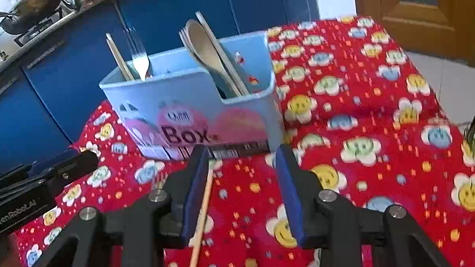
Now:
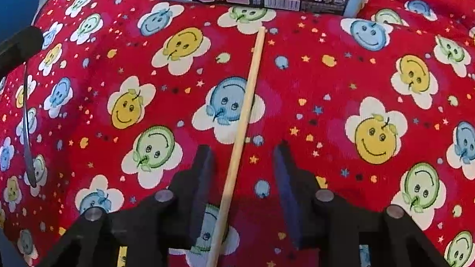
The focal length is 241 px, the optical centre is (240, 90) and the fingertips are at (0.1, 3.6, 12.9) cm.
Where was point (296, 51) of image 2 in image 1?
[233, 185]
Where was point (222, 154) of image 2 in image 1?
[188, 252]
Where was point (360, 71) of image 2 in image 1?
[277, 189]
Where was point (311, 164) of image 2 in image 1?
[245, 252]
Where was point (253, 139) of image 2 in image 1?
[206, 241]
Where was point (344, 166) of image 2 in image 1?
[268, 251]
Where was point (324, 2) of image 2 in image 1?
[252, 147]
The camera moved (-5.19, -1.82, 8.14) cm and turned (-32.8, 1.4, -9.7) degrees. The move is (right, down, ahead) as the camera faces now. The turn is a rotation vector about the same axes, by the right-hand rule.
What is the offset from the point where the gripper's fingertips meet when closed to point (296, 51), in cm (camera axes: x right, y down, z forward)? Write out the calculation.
Match in image 1: (233, 185)
Lens distortion: small
Corrected for the turn = (233, 185) rotated by (32.8, -1.4, 9.7) degrees = (224, 40)
Disparity in x = 224 - 296 = -72 px
Pixels from centre = 224 - 240 = -16 px
Depth = (focal length × move right - pixels from centre × move ahead) / disparity = (241 × (-5.19) - (-16) × 8.14) / (-72) = (-1250.79 - (-130.24)) / (-72) = -1120.55 / (-72) = 15.6 cm
Right of the camera = (x - centre x) × depth / focal length = (296 - 240) × 15.6 / 241 = 3.6 cm
Down from the camera = (y - centre y) × depth / focal length = (51 - 90) × 15.6 / 241 = -2.5 cm
From the fingertips = (right, down, depth) - fingertips = (3.6, -2.5, 15.6) - (0.1, 3.6, 12.9) = (3.5, -6.1, 2.7) cm
Between the fingers? no
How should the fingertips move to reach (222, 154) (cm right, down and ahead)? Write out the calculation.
Match in image 1: (188, 252)
Lens distortion: too large to triangulate
Depth ≈ 12.8 cm
Right of the camera = (x - centre x) × depth / focal length = (222 - 240) × 12.8 / 241 = -1.0 cm
Down from the camera = (y - centre y) × depth / focal length = (154 - 90) × 12.8 / 241 = 3.4 cm
From the fingertips = (right, down, depth) - fingertips = (-1.0, 3.4, 12.8) - (0.1, 3.6, 12.9) = (-1.1, -0.2, -0.1) cm
Between the fingers? yes
